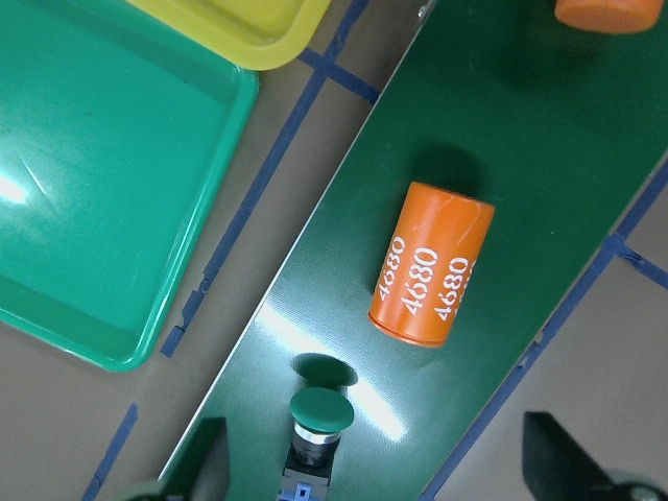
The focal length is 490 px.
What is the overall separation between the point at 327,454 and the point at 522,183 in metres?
0.198

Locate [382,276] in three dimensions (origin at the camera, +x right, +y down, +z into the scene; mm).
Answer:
(26, 14, 271)

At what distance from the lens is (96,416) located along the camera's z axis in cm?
39.5

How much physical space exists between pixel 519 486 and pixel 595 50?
0.324m

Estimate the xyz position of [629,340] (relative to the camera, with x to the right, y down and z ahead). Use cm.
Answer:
(21.9, 6.7, 36.0)

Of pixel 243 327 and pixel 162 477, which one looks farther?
pixel 243 327

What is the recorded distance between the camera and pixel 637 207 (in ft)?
1.117

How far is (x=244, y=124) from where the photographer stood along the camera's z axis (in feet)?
1.057

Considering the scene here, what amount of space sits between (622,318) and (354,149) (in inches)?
9.53

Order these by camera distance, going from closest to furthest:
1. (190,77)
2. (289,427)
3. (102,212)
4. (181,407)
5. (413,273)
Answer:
(413,273), (289,427), (190,77), (102,212), (181,407)

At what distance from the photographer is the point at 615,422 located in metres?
0.373

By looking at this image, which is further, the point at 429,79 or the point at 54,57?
the point at 54,57

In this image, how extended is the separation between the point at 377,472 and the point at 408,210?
0.175 metres

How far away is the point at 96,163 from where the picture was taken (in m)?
0.353

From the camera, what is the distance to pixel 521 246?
11.05 inches

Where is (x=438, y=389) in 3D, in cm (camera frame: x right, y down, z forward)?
(6.4, 8.6, 30.1)

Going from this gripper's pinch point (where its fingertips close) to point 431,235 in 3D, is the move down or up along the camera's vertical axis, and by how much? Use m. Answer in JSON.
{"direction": "up", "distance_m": 0.065}

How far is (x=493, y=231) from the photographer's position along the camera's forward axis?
28.0cm

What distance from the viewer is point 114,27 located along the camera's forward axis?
335 mm

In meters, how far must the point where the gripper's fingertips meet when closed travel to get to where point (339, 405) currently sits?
0.140

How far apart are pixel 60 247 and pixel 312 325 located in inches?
8.33

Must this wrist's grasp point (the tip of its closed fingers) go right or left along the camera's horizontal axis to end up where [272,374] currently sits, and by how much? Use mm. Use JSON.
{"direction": "left", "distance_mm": 52}

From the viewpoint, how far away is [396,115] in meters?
0.271

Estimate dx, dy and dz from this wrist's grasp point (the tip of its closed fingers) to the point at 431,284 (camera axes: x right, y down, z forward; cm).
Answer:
(3.8, -4.0, 9.2)

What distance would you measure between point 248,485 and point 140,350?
4.85 inches

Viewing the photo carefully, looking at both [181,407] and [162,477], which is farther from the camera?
[181,407]

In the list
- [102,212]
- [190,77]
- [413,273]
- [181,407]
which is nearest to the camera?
[413,273]
